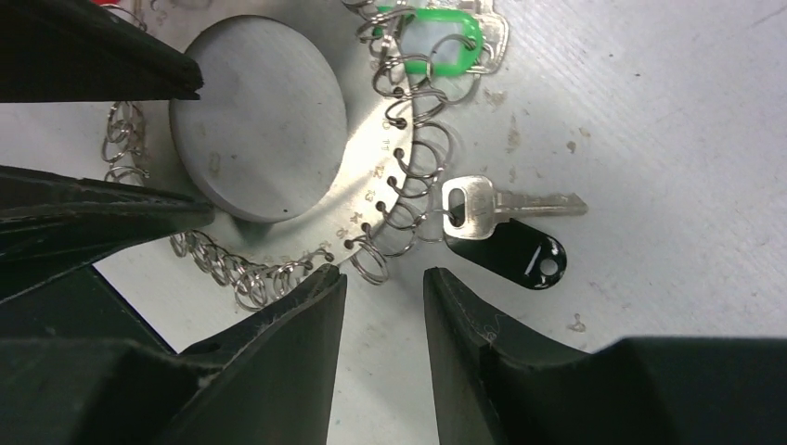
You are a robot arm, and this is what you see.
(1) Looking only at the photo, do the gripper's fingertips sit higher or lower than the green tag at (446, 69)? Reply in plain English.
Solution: In the photo, the gripper's fingertips appear lower than the green tag at (446, 69).
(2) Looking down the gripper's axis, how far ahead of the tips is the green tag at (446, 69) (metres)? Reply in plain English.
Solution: Measured along the approach axis, the fingertips are short of the green tag at (446, 69) by 0.056m.
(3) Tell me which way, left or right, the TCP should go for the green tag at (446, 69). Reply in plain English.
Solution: The green tag at (446, 69) is positioned to the gripper's right.
